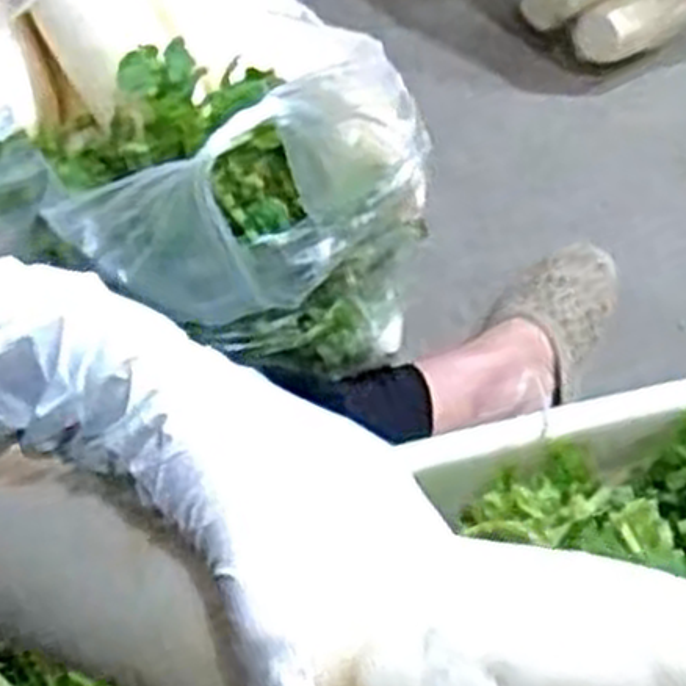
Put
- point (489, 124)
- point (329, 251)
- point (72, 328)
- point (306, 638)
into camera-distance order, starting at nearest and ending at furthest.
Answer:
point (306, 638) → point (72, 328) → point (329, 251) → point (489, 124)

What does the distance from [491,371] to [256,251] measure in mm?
266

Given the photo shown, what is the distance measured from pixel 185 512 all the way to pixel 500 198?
828mm

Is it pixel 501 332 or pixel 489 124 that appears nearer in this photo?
pixel 501 332

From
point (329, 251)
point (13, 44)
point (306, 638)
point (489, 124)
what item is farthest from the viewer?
point (489, 124)

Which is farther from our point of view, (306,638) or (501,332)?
(501,332)

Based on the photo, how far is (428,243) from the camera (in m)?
1.094

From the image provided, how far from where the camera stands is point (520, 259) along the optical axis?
43.56 inches

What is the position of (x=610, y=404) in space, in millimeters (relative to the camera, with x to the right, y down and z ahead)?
(150, 34, 695)

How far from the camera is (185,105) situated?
2.109 ft

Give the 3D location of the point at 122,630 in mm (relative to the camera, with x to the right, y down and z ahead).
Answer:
(-68, 88, 378)

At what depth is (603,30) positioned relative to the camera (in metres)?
1.187

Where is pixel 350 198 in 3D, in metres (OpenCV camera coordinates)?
(0.004, -0.085, 0.709)

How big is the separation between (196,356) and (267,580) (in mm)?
76

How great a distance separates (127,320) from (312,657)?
115 millimetres

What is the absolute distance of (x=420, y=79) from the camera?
1166 millimetres

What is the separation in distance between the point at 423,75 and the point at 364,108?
0.515 metres

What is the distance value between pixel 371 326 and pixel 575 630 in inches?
19.99

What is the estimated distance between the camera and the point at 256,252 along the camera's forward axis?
2.346 feet

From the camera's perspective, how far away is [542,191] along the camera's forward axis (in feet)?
3.742

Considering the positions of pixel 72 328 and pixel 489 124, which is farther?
pixel 489 124

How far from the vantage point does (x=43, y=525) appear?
40.3cm

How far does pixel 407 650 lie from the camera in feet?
1.072
